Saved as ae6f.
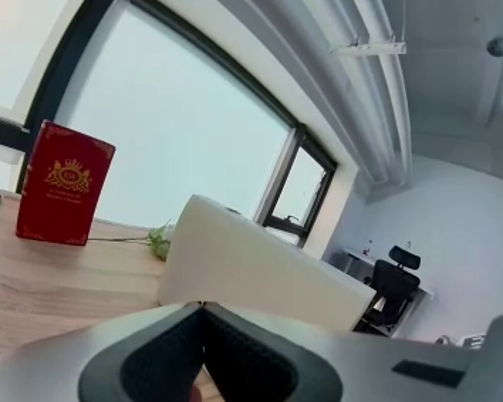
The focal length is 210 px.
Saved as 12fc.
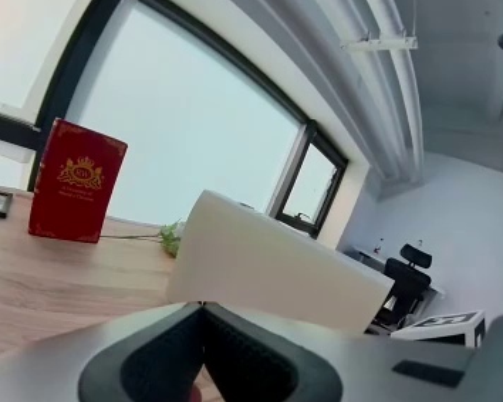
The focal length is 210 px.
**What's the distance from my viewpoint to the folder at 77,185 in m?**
Approximately 0.380 m

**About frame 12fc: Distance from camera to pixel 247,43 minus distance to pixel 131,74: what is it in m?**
Approximately 0.213 m

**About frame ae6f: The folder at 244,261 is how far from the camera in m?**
Approximately 0.285 m

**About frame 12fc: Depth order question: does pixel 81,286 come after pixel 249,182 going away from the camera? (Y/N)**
N

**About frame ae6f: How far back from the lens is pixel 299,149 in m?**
Approximately 1.968 m

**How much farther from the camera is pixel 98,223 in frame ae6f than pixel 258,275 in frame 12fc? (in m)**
0.291 m

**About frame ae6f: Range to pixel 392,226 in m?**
Approximately 2.990 m

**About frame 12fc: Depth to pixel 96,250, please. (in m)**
Approximately 0.420 m

